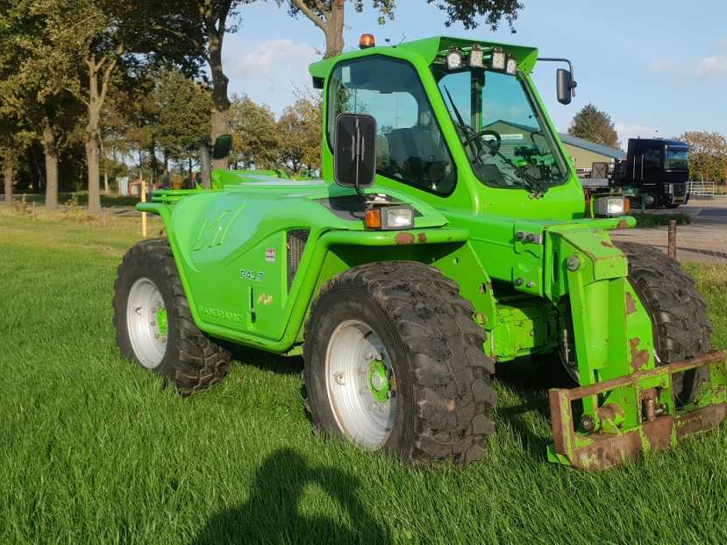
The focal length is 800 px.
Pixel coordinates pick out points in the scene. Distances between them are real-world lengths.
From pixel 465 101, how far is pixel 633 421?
2.13 metres

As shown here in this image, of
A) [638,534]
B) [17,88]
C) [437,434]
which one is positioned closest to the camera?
[638,534]

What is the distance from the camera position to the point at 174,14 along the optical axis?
24.0 meters

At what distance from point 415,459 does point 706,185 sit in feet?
233

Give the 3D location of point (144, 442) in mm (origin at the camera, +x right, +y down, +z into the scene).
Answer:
(-1160, 908, 4401)

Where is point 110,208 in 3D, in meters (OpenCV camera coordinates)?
(-13.69, -3.46, 45.07)

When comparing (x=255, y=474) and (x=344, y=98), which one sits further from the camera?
(x=344, y=98)

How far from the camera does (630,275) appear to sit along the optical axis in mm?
4606

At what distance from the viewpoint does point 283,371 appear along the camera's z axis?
627cm

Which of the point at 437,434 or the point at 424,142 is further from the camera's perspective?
the point at 424,142

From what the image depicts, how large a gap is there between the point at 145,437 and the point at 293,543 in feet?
5.22

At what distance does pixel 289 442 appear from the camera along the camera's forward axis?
4.34m

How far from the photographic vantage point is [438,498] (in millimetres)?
3521

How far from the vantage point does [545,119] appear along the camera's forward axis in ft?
16.4

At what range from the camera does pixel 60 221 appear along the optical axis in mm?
32152

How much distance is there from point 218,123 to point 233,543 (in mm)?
19031

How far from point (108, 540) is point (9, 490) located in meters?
0.77

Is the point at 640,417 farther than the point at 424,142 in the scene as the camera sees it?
No

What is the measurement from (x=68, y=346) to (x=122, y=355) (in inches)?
23.7

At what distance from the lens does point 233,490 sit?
372 cm

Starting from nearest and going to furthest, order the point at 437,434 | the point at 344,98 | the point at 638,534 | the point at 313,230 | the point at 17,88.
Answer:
the point at 638,534, the point at 437,434, the point at 313,230, the point at 344,98, the point at 17,88

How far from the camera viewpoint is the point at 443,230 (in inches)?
168

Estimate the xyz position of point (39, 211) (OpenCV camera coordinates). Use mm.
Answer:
(-14248, -2692, 36901)
